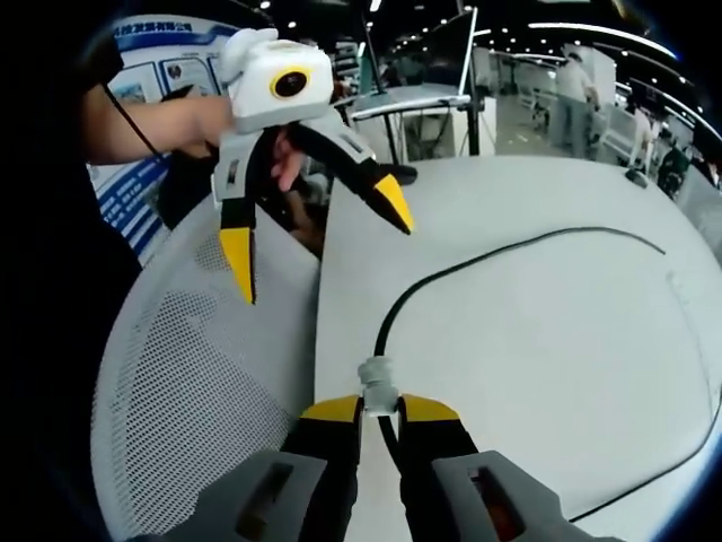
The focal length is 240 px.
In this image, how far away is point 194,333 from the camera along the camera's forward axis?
16.7cm

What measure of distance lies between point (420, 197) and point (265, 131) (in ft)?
0.953

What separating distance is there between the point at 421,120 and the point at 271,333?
238.8cm

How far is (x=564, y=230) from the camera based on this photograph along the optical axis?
0.893 feet

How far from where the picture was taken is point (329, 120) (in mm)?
164

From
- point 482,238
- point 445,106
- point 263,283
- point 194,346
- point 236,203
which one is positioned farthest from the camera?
point 445,106

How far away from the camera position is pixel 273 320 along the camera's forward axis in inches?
9.53

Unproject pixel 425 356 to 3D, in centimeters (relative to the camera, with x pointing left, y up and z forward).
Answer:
(-4.9, -6.8, 20.7)

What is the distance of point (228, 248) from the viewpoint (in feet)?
0.440

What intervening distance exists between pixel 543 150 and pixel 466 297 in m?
3.325

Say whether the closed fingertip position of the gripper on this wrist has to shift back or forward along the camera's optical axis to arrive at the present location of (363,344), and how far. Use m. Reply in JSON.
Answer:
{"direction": "forward", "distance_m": 0.101}

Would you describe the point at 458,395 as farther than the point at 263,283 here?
No

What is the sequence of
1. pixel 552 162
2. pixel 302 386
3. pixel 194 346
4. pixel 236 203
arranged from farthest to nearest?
pixel 552 162, pixel 302 386, pixel 194 346, pixel 236 203

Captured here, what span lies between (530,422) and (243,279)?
0.249 metres

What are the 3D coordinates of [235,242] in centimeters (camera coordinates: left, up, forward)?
(8.8, 2.5, 13.5)

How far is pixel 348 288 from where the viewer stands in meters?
0.278

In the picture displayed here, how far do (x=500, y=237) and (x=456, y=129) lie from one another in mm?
1704

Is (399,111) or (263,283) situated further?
(399,111)

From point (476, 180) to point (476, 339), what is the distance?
32.9 centimetres

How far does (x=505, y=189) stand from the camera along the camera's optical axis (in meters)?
0.364

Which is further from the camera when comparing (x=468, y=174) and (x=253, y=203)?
(x=468, y=174)

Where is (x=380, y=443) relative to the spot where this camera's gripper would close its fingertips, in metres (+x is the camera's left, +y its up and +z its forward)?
(-0.003, -0.070, 0.037)

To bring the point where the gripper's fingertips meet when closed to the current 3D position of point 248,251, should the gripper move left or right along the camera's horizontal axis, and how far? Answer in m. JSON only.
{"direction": "left", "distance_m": 0.084}

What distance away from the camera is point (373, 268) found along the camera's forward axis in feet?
0.957

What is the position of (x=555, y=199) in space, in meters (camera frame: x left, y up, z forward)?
(-0.341, 0.152, 0.326)

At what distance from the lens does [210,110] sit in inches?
5.24

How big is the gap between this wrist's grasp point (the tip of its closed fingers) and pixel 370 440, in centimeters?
8.0
